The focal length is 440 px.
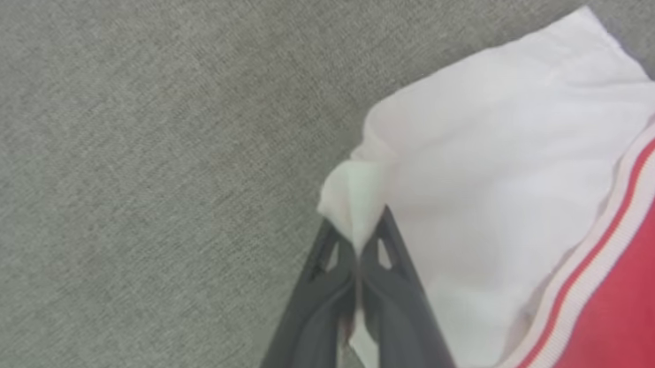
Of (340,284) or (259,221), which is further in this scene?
(259,221)

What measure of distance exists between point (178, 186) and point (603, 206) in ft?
0.513

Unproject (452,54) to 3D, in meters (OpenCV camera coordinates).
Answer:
(0.045, -0.047, 0.151)

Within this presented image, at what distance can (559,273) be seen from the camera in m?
0.148

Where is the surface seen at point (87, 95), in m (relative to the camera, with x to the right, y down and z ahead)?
(-0.089, -0.033, 0.172)

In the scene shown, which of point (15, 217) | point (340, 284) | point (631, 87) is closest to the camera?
point (340, 284)

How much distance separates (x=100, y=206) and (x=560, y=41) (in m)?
0.180

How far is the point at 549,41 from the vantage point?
0.146m

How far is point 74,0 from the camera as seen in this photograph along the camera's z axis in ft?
0.568

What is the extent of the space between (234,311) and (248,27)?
105mm

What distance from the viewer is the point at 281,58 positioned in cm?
16.0

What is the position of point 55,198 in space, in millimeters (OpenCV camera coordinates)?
(-102, 5, 174)

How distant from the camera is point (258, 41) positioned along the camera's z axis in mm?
161

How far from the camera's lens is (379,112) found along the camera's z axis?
15.5 centimetres

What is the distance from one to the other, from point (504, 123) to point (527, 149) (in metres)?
0.012

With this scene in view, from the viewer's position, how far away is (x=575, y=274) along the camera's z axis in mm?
147

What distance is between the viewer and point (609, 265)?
0.477 ft

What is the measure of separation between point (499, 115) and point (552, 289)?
67 millimetres

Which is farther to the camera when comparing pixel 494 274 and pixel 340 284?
pixel 494 274

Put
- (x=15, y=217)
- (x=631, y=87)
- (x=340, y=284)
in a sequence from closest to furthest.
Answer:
(x=340, y=284) < (x=631, y=87) < (x=15, y=217)

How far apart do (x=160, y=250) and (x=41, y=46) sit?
0.298ft

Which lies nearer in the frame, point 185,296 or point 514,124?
point 514,124

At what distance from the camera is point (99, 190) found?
0.171 meters
